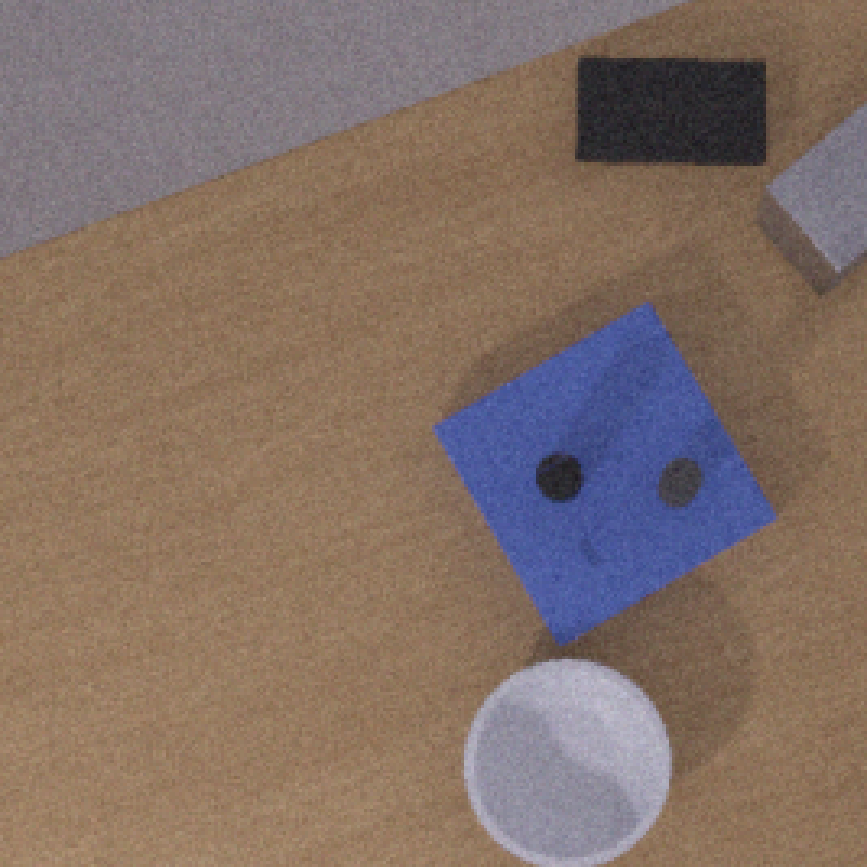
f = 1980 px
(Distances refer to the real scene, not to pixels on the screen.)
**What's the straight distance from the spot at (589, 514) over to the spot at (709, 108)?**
204 mm

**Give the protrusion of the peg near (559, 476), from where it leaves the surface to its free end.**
33 mm

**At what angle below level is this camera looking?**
83°

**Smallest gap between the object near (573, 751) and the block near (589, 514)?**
8 mm

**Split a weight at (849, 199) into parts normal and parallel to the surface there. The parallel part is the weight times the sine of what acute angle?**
0°

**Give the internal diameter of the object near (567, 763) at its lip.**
85 mm

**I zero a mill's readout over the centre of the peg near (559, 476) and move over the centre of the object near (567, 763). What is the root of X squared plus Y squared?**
129 mm

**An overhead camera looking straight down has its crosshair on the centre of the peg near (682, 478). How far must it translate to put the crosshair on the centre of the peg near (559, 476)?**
54 mm

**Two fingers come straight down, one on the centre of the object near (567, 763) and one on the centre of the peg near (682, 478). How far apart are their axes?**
136 mm

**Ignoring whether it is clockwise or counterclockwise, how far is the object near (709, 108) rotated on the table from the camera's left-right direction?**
1°

